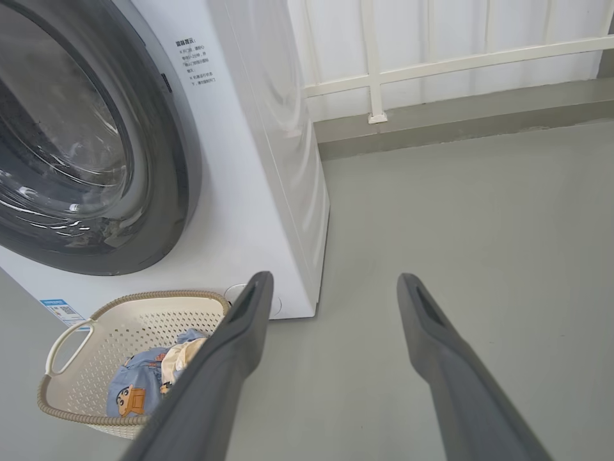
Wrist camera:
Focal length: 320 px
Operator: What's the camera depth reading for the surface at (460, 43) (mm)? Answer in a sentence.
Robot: The surface at (460, 43) sits about 992 mm away.
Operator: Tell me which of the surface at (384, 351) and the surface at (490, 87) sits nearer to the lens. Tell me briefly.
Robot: The surface at (384, 351), I think.
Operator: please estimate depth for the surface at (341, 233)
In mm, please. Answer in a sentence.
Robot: The surface at (341, 233) sits about 813 mm away.
